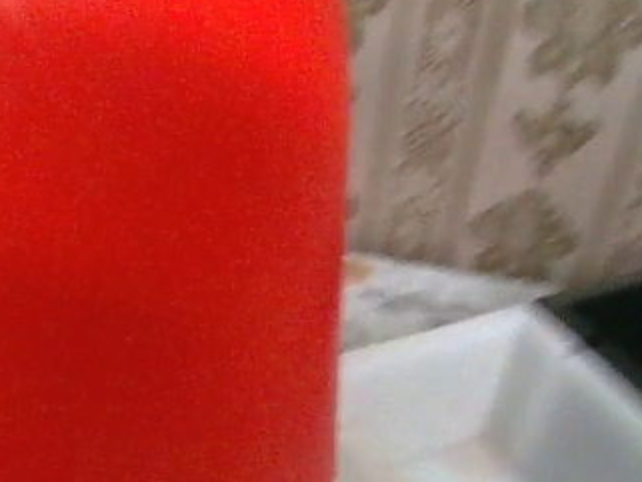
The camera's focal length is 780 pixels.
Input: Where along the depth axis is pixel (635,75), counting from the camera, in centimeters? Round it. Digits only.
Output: 46
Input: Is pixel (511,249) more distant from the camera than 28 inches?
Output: no
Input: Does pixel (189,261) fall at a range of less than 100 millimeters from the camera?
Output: yes
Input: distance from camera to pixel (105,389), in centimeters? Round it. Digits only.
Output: 6
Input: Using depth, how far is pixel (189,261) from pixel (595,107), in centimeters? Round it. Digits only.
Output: 45
